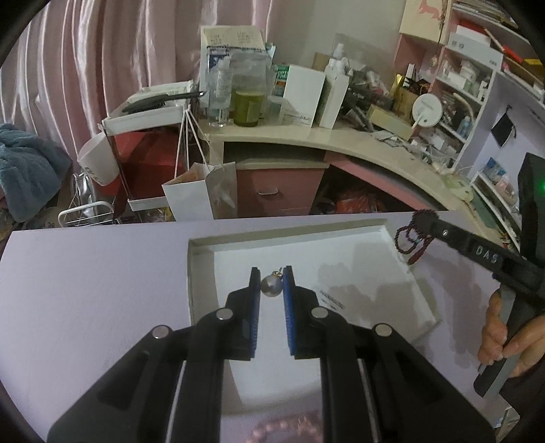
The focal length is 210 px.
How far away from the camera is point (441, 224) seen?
0.151m

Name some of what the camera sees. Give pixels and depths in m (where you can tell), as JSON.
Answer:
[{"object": "small grey bead pendant", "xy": [270, 286], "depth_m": 0.120}, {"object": "white tray", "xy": [368, 262], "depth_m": 0.272}, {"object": "paper bag", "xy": [201, 194], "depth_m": 0.474}, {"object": "cluttered beige desk", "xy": [340, 143], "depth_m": 0.578}, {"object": "pink bead bracelet", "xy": [291, 426]}, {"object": "red beads", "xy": [407, 240]}]

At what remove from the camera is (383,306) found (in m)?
0.227

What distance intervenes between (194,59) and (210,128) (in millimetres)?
398

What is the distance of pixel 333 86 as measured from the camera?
1.726 feet

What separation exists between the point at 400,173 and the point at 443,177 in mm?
283

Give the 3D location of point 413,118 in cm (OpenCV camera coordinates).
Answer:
(64.9, -47.9, 70.9)

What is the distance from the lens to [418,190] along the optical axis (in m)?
0.595

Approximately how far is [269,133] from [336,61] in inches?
19.09

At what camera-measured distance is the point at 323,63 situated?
0.693 m

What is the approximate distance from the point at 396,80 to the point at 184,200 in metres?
1.158

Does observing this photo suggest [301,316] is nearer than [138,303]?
Yes

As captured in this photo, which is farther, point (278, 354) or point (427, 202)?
point (427, 202)

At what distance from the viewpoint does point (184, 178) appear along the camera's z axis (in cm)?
47.9

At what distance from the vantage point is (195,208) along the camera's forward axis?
0.498 meters

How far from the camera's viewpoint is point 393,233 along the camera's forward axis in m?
0.300

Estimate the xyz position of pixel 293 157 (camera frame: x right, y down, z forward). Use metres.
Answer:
(0.069, -0.205, 0.632)

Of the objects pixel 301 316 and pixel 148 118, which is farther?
pixel 148 118
